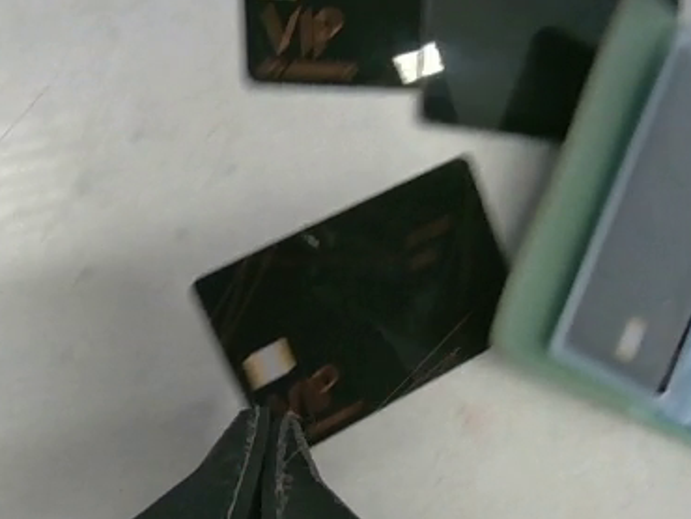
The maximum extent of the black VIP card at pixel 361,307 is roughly 3.2 inches.
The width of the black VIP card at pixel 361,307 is 2.0 inches.
